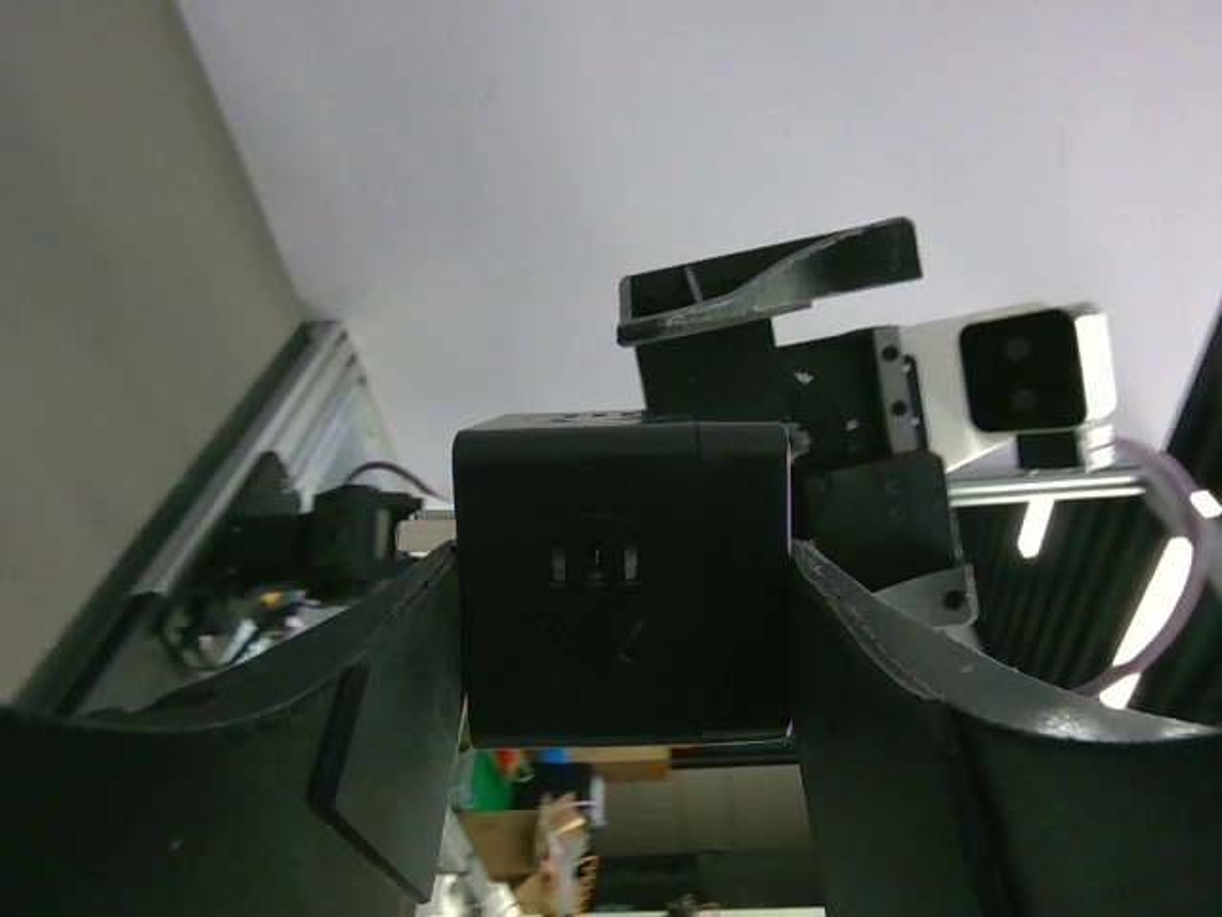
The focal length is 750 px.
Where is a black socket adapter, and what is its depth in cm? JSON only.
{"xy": [625, 535], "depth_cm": 12.9}
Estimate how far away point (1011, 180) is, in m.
0.684
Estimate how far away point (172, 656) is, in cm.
51.6
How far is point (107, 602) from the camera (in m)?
0.475
